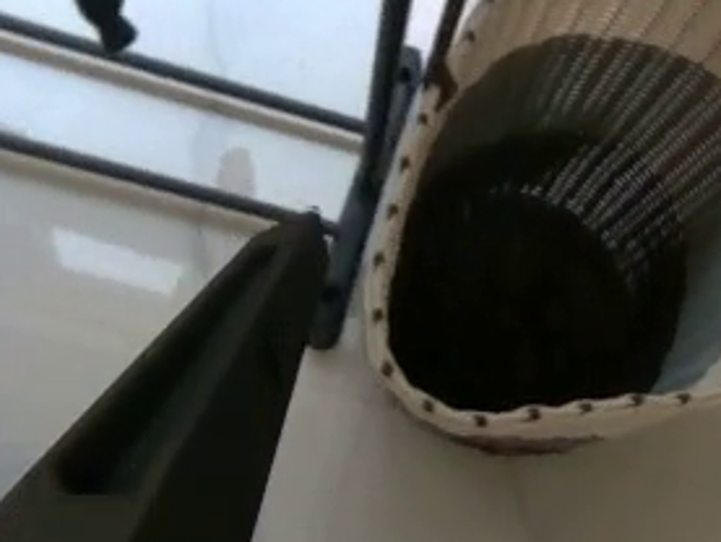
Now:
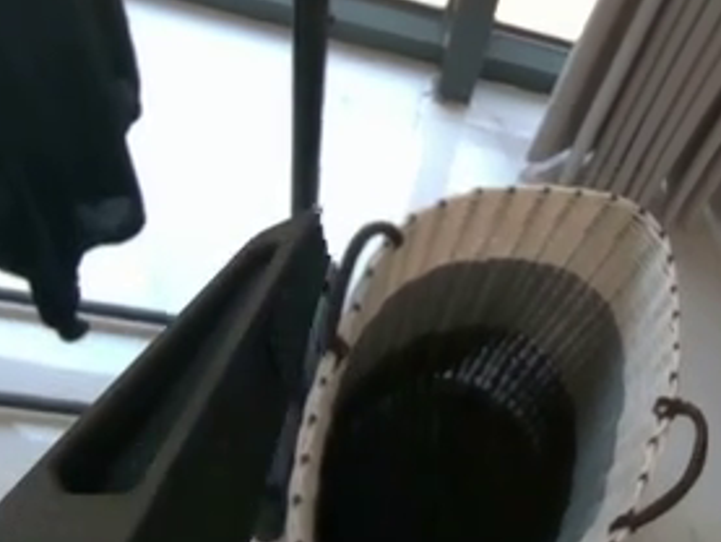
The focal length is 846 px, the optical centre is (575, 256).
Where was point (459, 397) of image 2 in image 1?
[547, 218]
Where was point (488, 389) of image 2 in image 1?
[579, 214]
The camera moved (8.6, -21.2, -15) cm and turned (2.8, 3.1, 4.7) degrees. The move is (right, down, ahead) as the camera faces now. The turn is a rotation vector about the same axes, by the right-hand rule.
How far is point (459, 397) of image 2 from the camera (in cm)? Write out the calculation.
In image 1: (547, 218)
Lens distortion: small
With the camera's turn undone = (547, 218) rotated by (-2.8, -3.1, -4.7) degrees = (500, 264)
Disparity in y = 264 − 397 = -133 px
Pixels from centre = 264 − 256 = 8 px
Depth = (focal length × move down − pixels from centre × move ahead) / disparity = (846 × (-21.2) − 8 × (-15)) / (-133) = (-17935.2 − (-120)) / (-133) = -17815.2 / (-133) = 133.9 cm
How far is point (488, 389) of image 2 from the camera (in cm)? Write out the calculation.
In image 1: (579, 214)
Lens distortion: small
With the camera's turn undone = (579, 214) rotated by (-2.8, -3.1, -4.7) degrees = (531, 257)
Disparity in y = 257 − 389 = -132 px
Pixels from centre = 257 − 256 = 1 px
Depth = (focal length × move down − pixels from centre × move ahead) / disparity = (846 × (-21.2) − 1 × (-15)) / (-132) = (-17935.2 − (-15)) / (-132) = -17920.2 / (-132) = 135.8 cm
